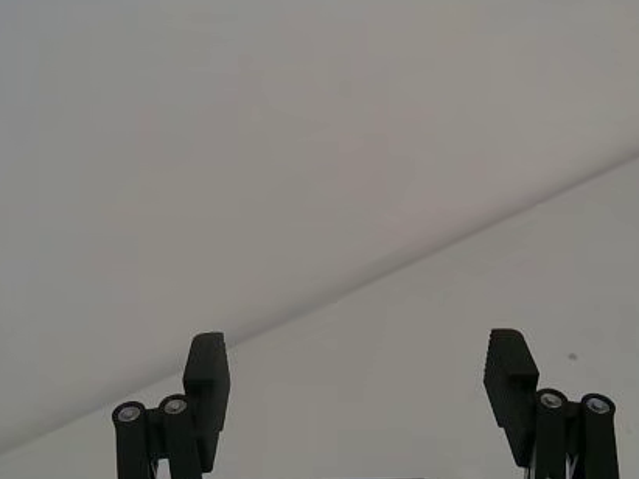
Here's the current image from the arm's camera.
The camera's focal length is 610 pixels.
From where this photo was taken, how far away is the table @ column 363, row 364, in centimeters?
35.6 cm.
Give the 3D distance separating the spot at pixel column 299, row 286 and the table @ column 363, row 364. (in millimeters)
107 mm.
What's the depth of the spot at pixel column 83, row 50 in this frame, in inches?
12.6 in.
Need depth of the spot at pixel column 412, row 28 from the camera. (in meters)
0.428 m.
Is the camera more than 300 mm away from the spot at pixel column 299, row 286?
Yes.
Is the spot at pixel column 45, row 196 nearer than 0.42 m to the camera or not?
Yes.
